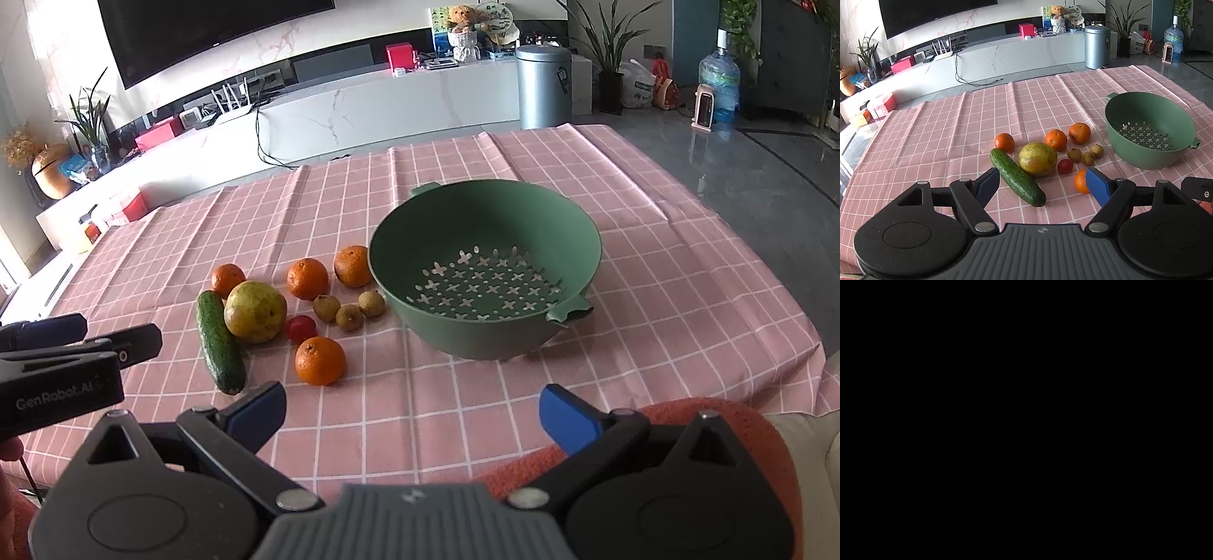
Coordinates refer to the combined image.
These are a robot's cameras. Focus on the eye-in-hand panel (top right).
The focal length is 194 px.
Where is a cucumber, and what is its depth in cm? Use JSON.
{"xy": [1017, 176], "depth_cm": 30.7}
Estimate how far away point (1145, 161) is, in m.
0.29
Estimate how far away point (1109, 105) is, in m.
0.38
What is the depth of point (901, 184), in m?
0.34
